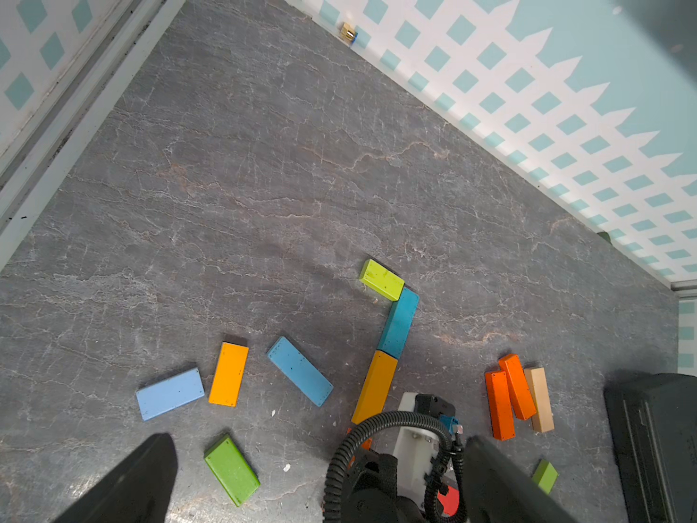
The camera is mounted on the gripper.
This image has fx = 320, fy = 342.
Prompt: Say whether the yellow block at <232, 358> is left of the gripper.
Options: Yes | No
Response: Yes

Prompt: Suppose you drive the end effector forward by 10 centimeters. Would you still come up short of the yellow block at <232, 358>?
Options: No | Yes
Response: Yes

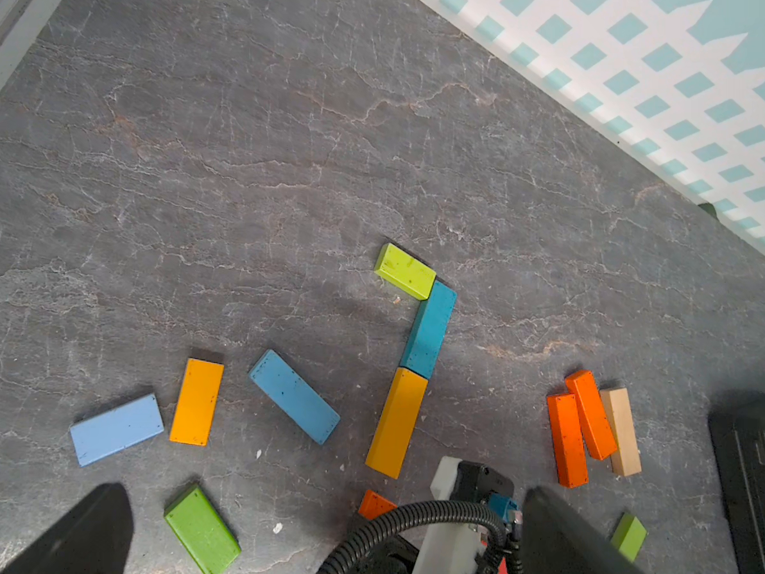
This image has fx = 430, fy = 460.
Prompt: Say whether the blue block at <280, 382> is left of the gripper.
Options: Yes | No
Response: Yes

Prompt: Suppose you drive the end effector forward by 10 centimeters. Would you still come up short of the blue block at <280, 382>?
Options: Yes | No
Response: Yes

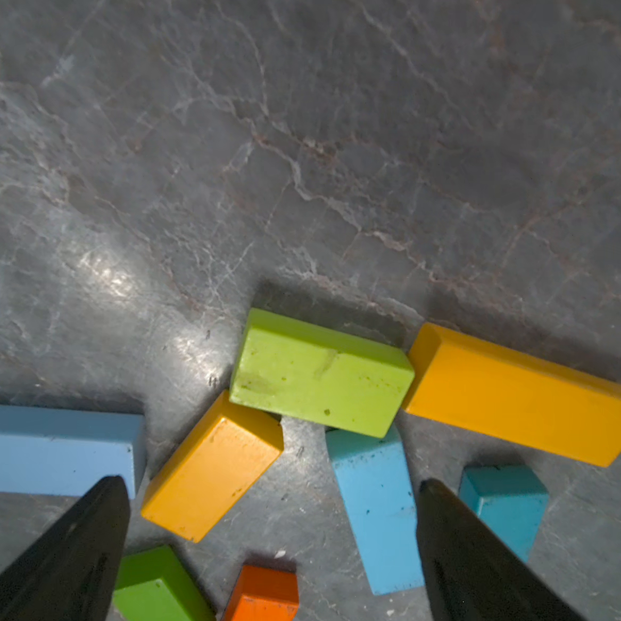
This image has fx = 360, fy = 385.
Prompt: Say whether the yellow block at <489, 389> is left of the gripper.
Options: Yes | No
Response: No

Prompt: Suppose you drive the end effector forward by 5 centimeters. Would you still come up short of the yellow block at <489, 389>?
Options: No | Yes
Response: No

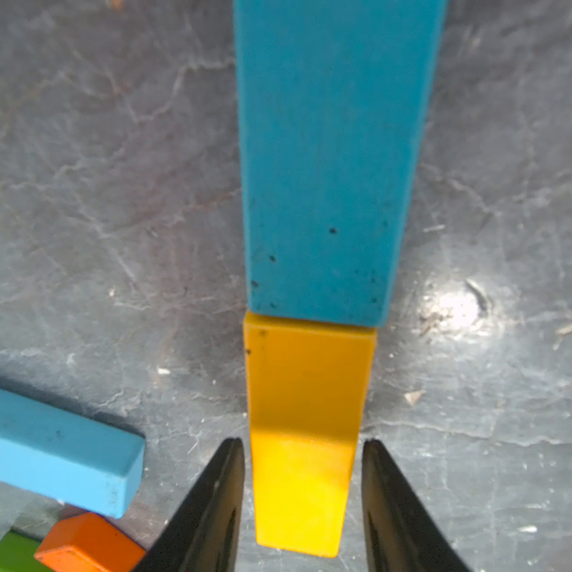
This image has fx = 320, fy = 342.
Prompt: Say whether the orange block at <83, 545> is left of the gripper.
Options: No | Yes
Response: Yes

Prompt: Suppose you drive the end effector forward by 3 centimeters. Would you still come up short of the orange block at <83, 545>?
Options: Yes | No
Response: No

